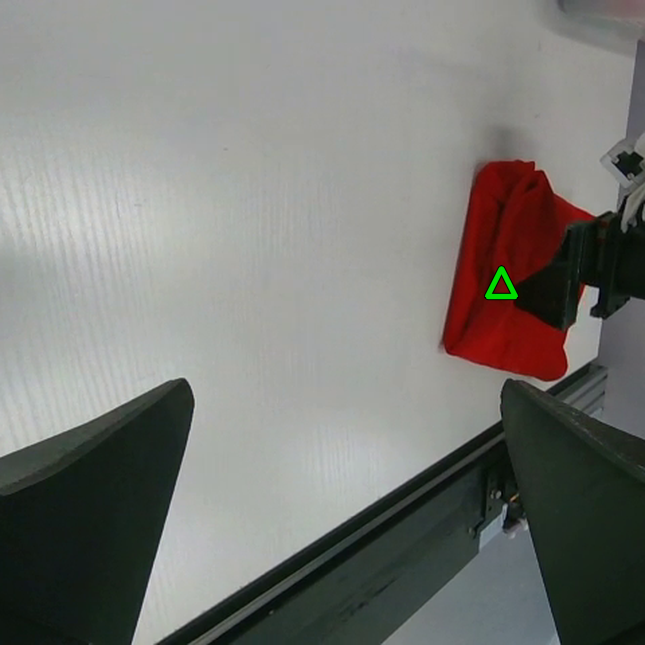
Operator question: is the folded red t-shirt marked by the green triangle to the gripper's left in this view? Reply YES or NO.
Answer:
NO
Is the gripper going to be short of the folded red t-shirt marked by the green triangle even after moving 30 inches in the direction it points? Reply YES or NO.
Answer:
NO
